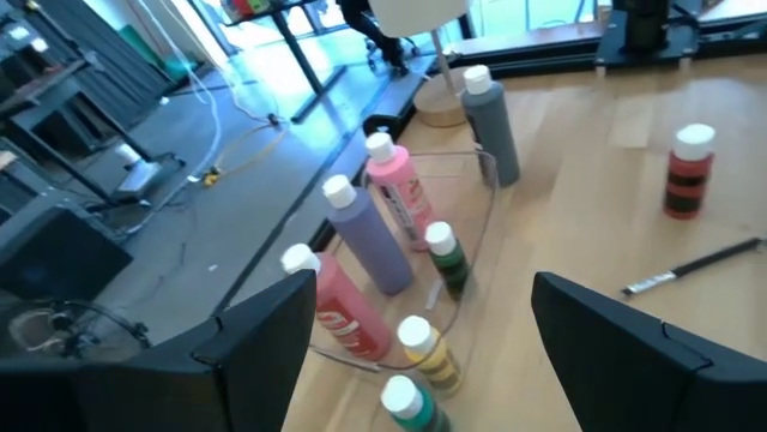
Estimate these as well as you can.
Operator: To drag the thin dark-handled paintbrush across to the pink bottle seen at (392, 173), does it go up or down in the image?
Robot: up
Operator: Is the small green bottle seen at (446, 251) outside the sphere of radius 600 millimetres centered on the gripper fingertips? Return a boolean.
Robot: false
Operator: As seen in the frame, on which horizontal side of the thin dark-handled paintbrush are the fingertips?
Robot: left
Operator: Pretend the robot grabs the thin dark-handled paintbrush and brings it to the pink bottle seen at (392, 173). Does the gripper carry it left or right in the frame?
Robot: left
